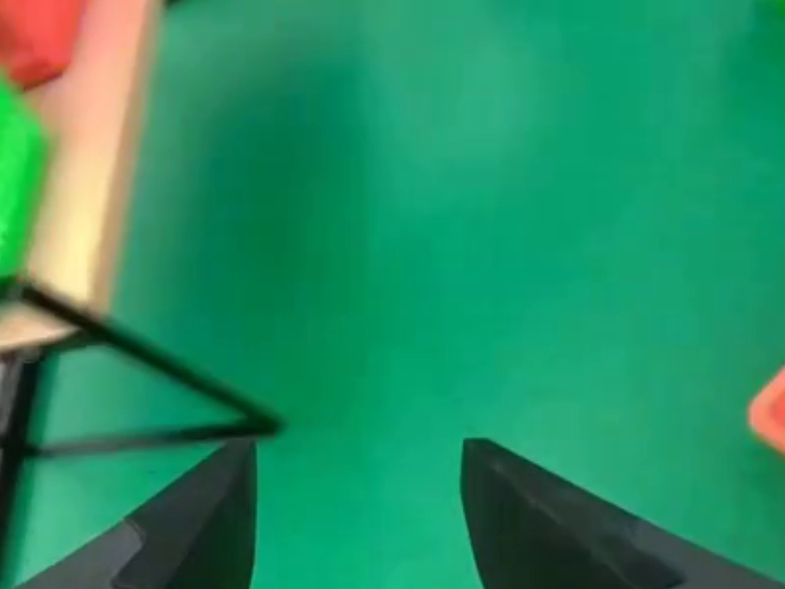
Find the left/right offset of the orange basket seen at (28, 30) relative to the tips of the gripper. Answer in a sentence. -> My estimate is 143 mm left.
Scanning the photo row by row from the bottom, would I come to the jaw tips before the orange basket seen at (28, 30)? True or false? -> True.
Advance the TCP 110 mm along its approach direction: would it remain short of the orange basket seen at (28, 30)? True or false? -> True.
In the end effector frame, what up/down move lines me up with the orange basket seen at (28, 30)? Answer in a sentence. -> It's 100 mm up.
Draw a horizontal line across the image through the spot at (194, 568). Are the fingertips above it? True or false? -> True.
